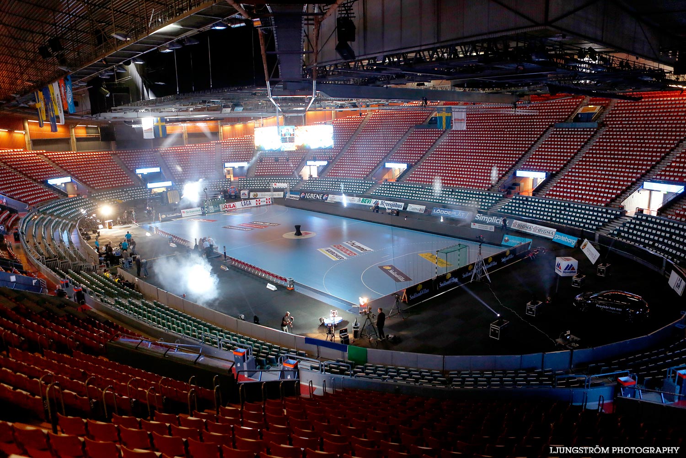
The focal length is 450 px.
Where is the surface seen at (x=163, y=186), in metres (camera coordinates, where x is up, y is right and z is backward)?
(4.69, -19.96, -49.44)

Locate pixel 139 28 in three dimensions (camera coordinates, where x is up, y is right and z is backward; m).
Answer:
(6.95, -7.04, -15.44)

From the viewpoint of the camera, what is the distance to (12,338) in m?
10.4

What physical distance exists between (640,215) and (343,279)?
58.1 ft

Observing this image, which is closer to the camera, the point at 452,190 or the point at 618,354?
the point at 618,354

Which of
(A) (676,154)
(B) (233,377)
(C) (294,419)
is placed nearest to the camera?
(C) (294,419)

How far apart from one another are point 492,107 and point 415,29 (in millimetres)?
23061

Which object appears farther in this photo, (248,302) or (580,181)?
(580,181)

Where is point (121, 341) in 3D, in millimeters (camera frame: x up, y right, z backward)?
(-2818, -5527, -11141)

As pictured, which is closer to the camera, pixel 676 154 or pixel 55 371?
pixel 55 371

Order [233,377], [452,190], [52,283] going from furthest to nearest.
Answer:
1. [452,190]
2. [52,283]
3. [233,377]

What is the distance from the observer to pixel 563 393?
11.6 m

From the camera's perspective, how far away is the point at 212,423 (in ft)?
23.2

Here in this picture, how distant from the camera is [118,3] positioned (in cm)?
1569

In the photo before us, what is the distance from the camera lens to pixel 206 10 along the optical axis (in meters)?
12.7

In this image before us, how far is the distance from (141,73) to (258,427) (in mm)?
20320

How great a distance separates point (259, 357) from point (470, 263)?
514 inches

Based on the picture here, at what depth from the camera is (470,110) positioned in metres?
28.8

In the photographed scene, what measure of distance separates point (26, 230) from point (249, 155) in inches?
1196

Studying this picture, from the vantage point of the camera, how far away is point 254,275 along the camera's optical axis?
23.7 meters

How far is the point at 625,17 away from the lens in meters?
14.2

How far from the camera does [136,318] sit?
16.1 meters

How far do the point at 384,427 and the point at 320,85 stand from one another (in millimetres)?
14863
